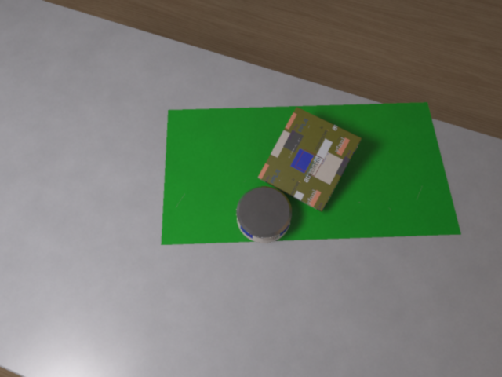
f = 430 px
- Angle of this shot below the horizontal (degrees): 65
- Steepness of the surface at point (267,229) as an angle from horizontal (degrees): 1
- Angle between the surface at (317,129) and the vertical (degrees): 70
